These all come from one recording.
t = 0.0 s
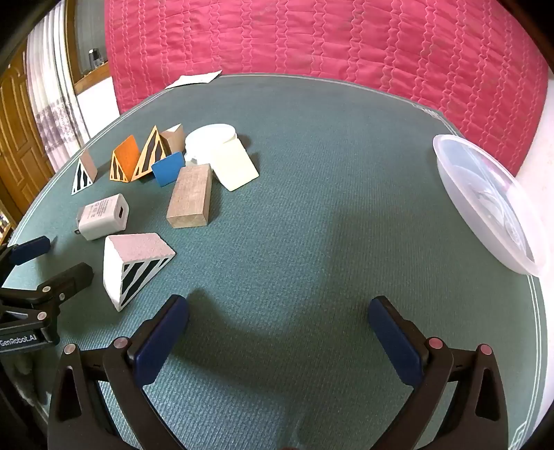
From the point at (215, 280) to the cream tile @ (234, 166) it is 94 millimeters.
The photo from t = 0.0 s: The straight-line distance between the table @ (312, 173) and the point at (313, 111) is 157 millimeters.
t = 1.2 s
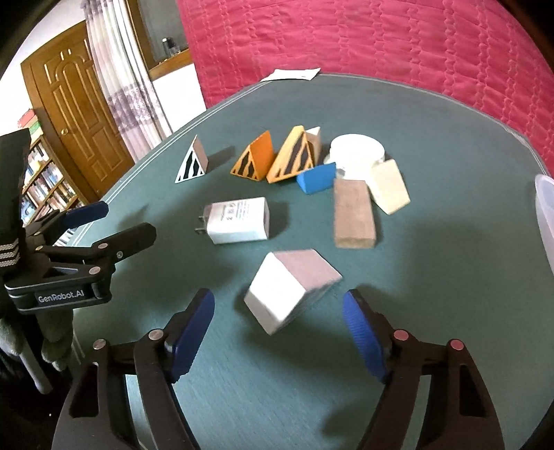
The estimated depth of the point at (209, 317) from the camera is 102 millimeters.
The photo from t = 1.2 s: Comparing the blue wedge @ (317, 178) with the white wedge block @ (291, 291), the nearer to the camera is the white wedge block.
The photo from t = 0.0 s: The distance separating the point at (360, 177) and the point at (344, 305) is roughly 121 millimeters.
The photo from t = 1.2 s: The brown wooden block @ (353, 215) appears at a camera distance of 141 millimeters.
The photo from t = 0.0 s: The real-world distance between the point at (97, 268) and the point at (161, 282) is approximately 66 millimeters.
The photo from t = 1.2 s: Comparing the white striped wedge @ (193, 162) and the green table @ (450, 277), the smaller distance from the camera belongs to the green table.
